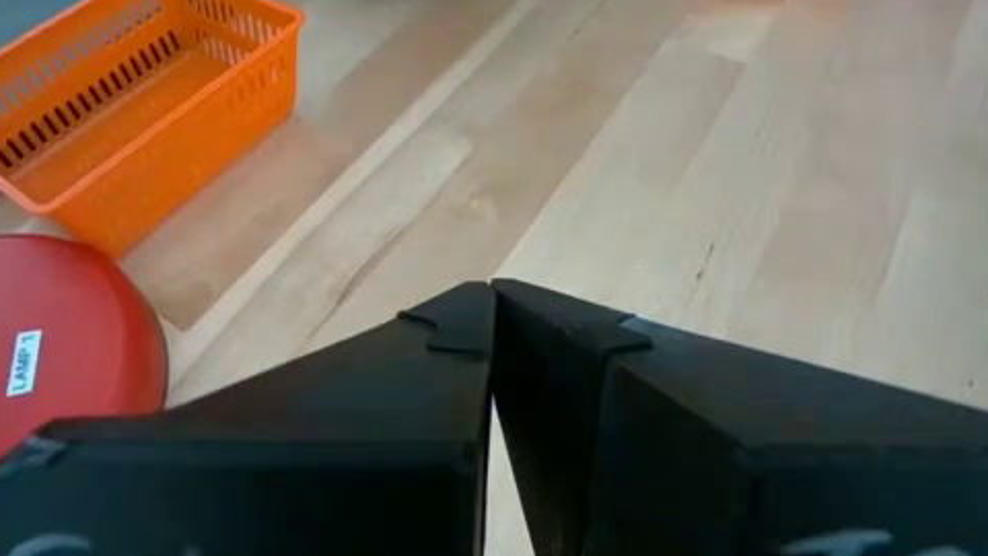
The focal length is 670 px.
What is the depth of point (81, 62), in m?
0.337
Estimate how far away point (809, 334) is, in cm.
26.7
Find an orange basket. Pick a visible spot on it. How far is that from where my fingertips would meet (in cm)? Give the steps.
Where the fingertips would meet: at (486, 322), depth ≈ 11.0 cm
Orange basket: at (99, 118), depth ≈ 35.2 cm
Forward = object depth - fingertip depth = 35.2 - 11.0 = 24.2 cm
Right of the fingertips ≈ -18.2 cm
Down from the fingertips ≈ -6.5 cm
Straight-line distance = sqrt(forward^2 + right^2 + down^2) = sqrt(24.2^2 + (-18.2)^2 + (-6.5)^2) = 31.0 cm
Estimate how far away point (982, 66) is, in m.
0.362
